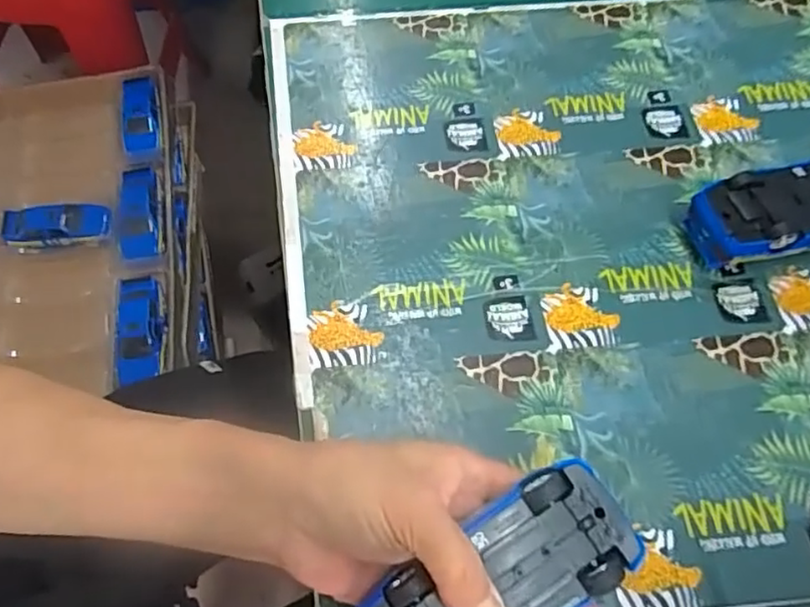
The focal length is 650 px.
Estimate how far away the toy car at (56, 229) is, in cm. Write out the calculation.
Endpoints: (0, 229), (112, 223)
Physical size ≈ 14.0 cm
Size in pixels = √((112 − 0)² + (229 − 223)²) = 112 px
Distance = focal length × physical size / size in pixels = 650 × 14.0 / 112 = 81.2 cm
